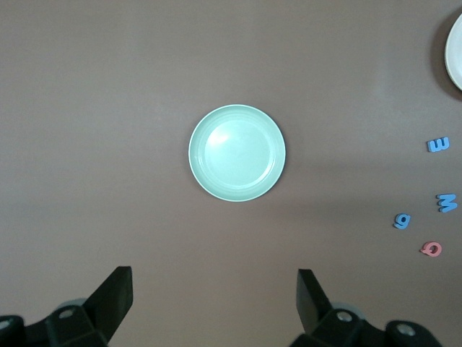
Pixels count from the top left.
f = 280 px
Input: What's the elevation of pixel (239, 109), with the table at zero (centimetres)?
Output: 1.8 centimeters
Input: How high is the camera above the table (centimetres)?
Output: 60.3 centimeters
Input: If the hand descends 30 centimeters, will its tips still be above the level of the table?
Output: Yes
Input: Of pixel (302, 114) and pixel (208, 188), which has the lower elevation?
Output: Pixel (302, 114)
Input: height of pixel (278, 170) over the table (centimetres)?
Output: 2.3 centimeters
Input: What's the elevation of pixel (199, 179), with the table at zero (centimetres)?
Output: 2.3 centimeters
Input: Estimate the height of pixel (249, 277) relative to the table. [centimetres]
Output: 0.0 centimeters
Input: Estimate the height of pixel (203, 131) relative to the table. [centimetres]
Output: 1.6 centimeters
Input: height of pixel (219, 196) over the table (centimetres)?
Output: 2.4 centimeters
